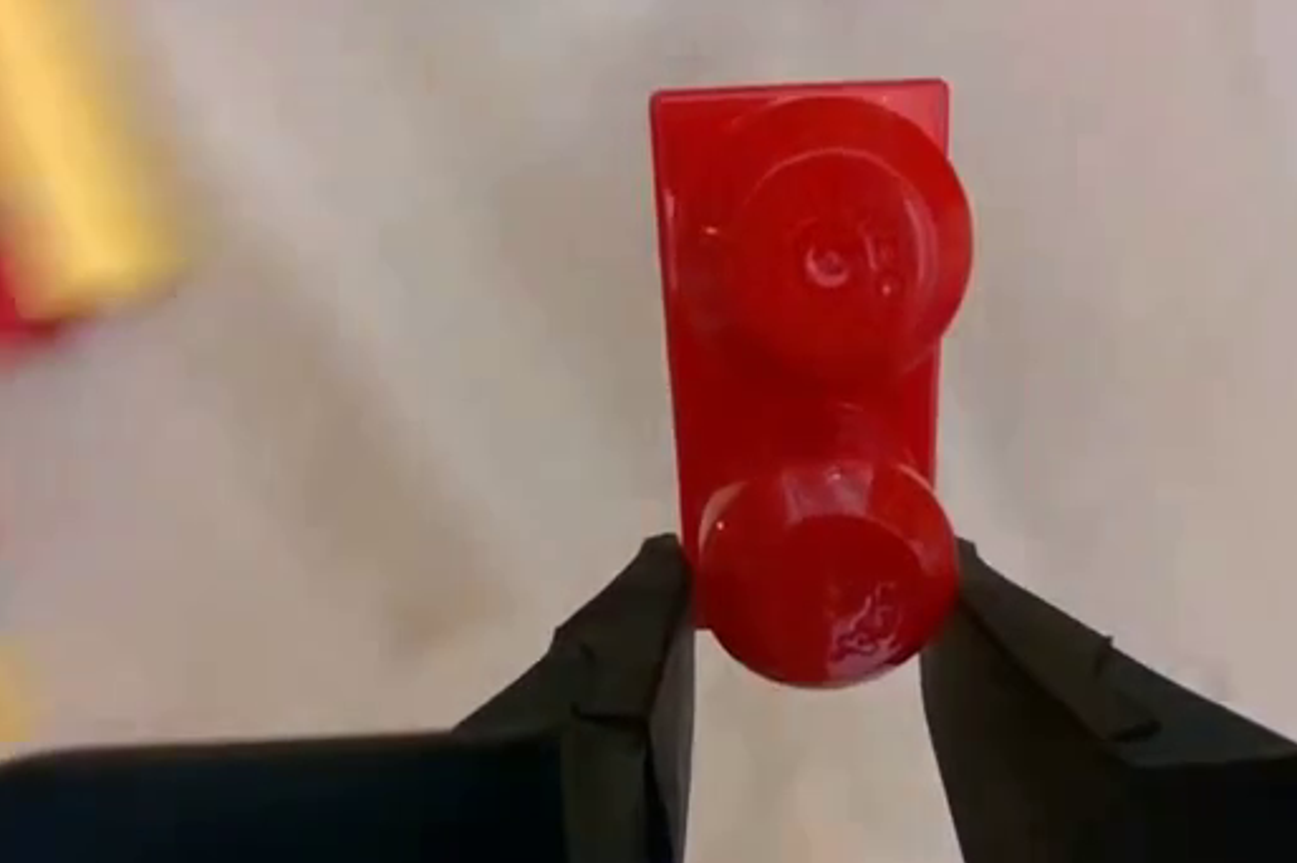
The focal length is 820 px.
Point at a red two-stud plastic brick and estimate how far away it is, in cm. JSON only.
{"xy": [811, 200], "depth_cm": 7.9}
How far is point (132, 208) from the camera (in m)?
0.195
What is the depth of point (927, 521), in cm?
8.8
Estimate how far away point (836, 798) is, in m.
0.284
